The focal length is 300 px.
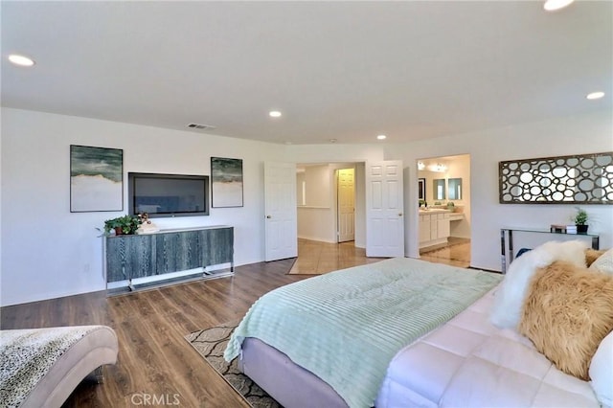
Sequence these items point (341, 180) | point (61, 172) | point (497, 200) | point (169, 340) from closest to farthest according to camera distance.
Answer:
point (169, 340)
point (61, 172)
point (497, 200)
point (341, 180)

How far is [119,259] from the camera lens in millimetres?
3902

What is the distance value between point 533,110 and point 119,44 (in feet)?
15.0

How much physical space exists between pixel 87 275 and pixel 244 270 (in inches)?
86.9

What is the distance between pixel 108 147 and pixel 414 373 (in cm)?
463

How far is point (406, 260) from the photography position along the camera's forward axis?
112 inches

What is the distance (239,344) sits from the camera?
203 cm

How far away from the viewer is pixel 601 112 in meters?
3.91

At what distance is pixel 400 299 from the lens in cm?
185

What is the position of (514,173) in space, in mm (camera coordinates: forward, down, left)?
(4625, -464, -3204)

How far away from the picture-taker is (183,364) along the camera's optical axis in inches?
90.1

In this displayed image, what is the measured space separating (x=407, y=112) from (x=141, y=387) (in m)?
3.89

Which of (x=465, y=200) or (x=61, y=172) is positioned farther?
(x=465, y=200)

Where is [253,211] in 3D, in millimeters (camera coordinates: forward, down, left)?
(5766, 138, 1019)

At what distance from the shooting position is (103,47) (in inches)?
85.4

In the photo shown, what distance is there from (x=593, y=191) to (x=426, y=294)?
12.3 feet

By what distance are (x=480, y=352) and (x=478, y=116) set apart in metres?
3.74

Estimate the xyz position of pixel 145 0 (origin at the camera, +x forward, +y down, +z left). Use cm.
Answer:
(166, -112, 89)

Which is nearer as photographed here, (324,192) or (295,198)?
(295,198)

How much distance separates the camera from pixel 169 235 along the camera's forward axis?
4312mm

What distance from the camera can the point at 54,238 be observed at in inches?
152

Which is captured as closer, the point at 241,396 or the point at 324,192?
the point at 241,396

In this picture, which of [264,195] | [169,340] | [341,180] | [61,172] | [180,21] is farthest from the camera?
[341,180]
